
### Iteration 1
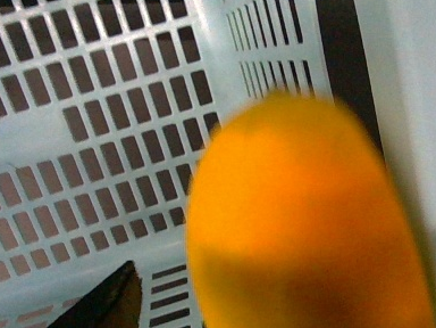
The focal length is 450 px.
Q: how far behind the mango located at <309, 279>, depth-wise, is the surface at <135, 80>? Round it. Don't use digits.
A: Twenty centimetres.
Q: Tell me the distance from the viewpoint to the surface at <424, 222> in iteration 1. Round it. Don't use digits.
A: Eleven centimetres.

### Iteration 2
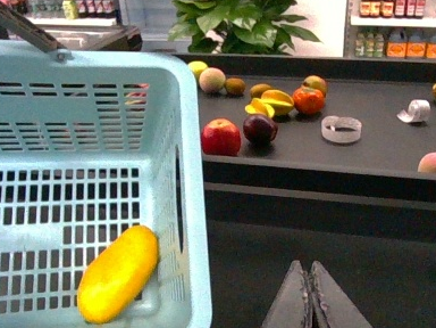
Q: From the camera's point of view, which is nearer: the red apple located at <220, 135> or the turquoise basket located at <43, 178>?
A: The turquoise basket.
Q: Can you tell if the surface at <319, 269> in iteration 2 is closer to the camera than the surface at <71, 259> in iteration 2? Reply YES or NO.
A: YES.

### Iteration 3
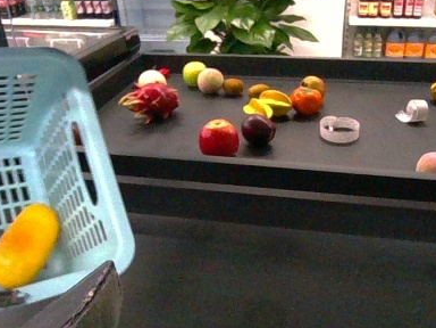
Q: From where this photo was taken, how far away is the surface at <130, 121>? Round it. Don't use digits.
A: One hundred twenty-three centimetres.
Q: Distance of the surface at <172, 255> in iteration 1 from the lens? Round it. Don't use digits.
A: Thirty-two centimetres.
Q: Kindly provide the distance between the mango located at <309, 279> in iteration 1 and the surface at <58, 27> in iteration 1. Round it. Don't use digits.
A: Twenty-five centimetres.
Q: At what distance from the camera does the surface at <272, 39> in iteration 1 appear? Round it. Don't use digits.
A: Twenty-one centimetres.
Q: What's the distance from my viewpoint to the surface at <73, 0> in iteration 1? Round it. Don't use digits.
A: Twenty-nine centimetres.
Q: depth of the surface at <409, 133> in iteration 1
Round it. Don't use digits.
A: Eleven centimetres.
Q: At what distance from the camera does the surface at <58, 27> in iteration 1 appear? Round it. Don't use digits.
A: Thirty centimetres.
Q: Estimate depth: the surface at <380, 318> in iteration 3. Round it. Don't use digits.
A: Sixty-two centimetres.
